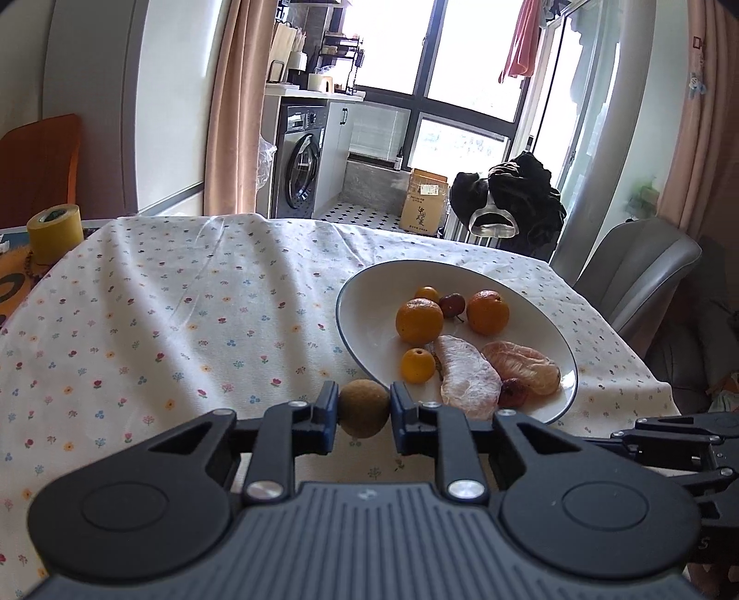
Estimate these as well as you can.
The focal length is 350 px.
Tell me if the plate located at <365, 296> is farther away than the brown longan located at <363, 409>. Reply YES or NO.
YES
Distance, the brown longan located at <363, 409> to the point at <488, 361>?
About 0.2 m
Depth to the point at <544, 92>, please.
About 1.6 m
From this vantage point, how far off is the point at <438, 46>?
About 2.0 m
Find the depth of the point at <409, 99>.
About 2.3 m
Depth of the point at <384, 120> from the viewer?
About 2.5 m
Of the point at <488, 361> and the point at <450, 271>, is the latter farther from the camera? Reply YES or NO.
YES
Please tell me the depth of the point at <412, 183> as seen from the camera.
About 2.3 m
